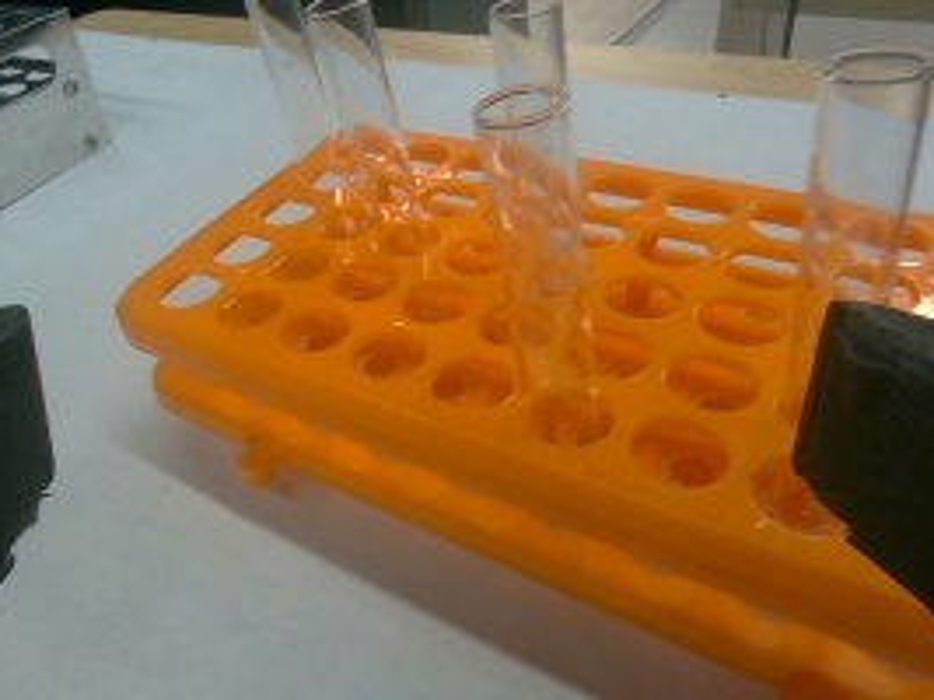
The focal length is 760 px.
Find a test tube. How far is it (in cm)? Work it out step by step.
Position in the image: (522, 113)
Endpoints: (507, 271), (587, 261)
Apparent span = √((587 − 507)² + (271 − 261)²) = 81 px
True span ≈ 1.4 cm
Distance = focal length × true span / apparent span = 760 × 1.4 / 81 = 13.1 cm
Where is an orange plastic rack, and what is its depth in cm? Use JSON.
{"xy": [323, 330], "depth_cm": 19.7}
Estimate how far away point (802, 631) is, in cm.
13.5
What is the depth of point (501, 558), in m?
0.17
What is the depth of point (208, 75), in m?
0.49
